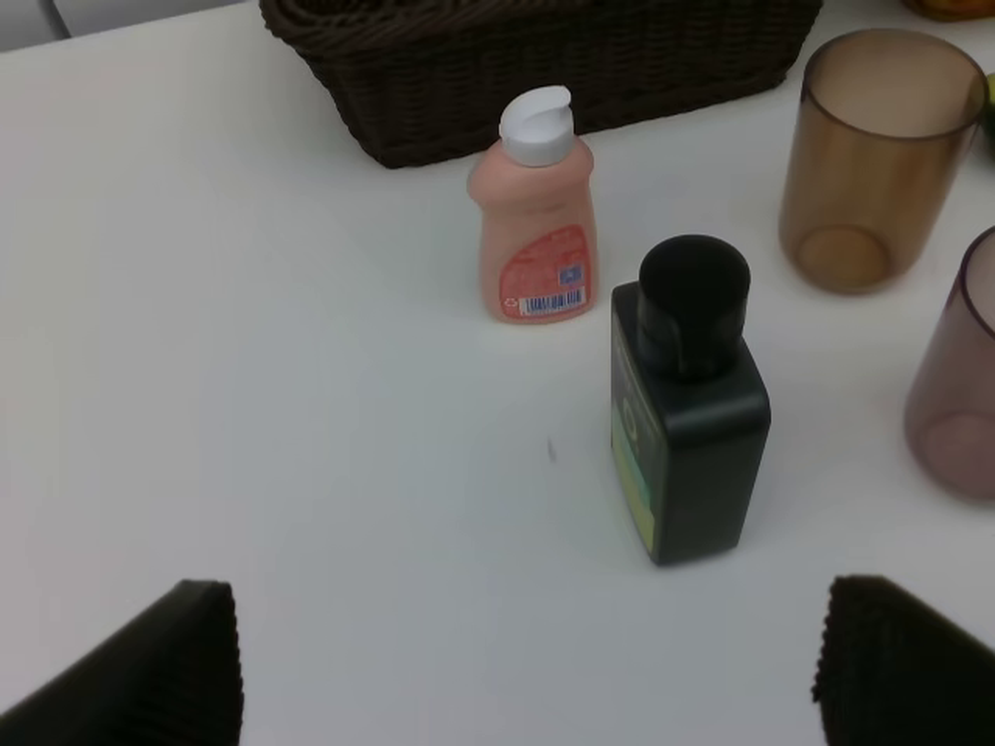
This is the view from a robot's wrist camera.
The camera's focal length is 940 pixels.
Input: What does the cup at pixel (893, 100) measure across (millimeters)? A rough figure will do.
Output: 63
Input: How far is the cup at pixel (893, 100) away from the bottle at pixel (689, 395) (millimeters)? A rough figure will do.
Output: 206
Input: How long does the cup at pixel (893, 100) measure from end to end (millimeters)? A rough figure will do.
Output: 112
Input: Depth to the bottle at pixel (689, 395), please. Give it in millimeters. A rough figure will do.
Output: 289
